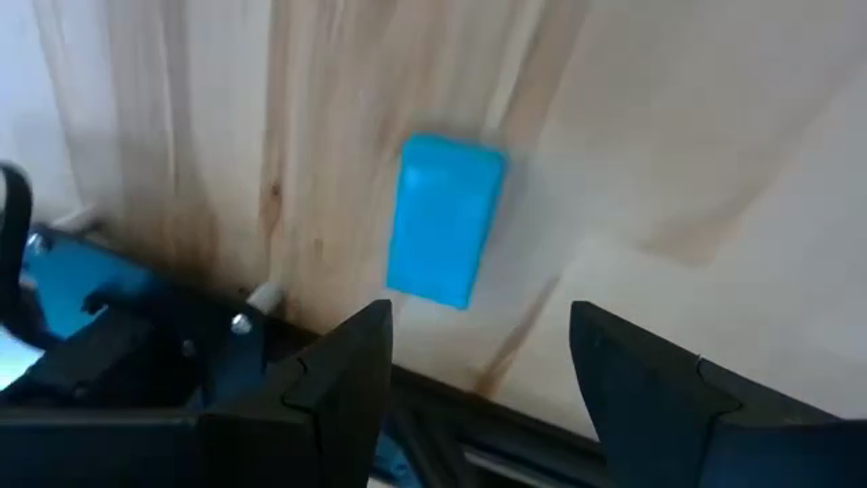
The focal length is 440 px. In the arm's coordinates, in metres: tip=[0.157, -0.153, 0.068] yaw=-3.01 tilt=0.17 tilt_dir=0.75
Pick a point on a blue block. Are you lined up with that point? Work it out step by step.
Blue block: at (445, 221)
Where the gripper would land: (486, 228)
Gap right in the image: about -0.016 m
Gap up in the image: about 0.001 m
Image right, in the arm's axes = (cos(yaw), sin(yaw)) = (cos(-3.01), sin(-3.01)) = (-0.991, -0.131)
Image up, in the arm's axes = (-sin(yaw), cos(yaw)) = (0.131, -0.991)
Move = gap right * image right + gap up * image up = -0.016 * (-0.991, -0.131) + 0.001 * (0.131, -0.991) = (0.016, 0.001) m
New position = tip + move = (0.157, -0.153) + (0.016, 0.001) = (0.173, -0.152) m
Length of the move = sqrt(0.016^2 + 0.001^2) = 0.016 m
Lined up (within 0.02 m)? 0.016 < 0.02, so yes
